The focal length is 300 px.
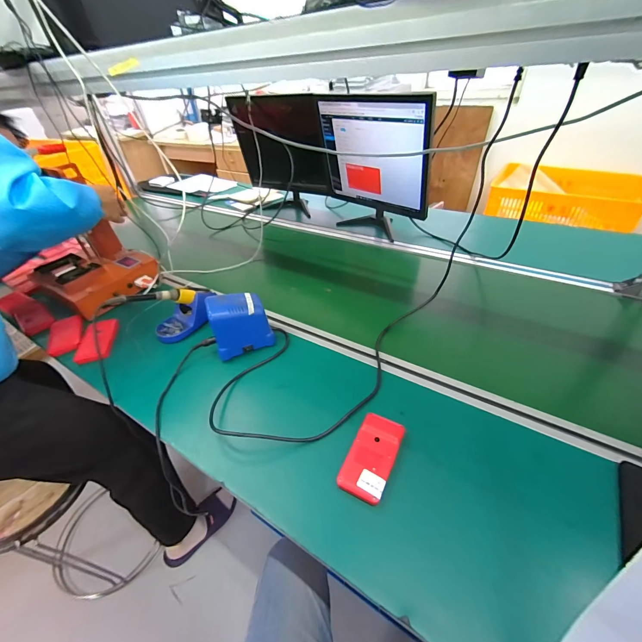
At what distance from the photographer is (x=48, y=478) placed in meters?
0.673

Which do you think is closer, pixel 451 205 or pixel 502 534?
pixel 502 534

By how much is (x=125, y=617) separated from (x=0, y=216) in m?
1.132

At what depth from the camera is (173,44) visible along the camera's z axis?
44.6cm

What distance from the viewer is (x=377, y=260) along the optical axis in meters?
1.034

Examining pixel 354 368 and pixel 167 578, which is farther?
pixel 167 578

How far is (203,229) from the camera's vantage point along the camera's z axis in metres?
1.131

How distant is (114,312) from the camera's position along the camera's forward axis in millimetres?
752

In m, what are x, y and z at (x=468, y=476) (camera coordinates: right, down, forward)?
(0.211, 0.222, 0.432)

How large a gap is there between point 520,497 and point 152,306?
2.706ft

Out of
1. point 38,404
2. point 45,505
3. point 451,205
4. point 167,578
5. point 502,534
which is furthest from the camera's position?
point 451,205

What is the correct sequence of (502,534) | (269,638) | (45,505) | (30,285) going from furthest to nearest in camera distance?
1. (30,285)
2. (45,505)
3. (269,638)
4. (502,534)

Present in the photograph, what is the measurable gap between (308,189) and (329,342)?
738 millimetres

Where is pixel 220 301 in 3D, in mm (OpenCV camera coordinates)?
(-191, -37, 571)

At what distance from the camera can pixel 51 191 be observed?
489 millimetres

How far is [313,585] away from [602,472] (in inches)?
19.71

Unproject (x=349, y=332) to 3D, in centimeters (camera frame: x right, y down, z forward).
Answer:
(11.0, 4.5, 117.6)

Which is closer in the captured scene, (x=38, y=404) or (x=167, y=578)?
(x=38, y=404)

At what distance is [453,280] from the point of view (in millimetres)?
883

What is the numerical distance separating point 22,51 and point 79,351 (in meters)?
0.672

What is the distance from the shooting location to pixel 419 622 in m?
0.319

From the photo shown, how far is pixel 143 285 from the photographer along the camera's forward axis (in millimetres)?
800

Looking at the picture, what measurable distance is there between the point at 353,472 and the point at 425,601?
150mm
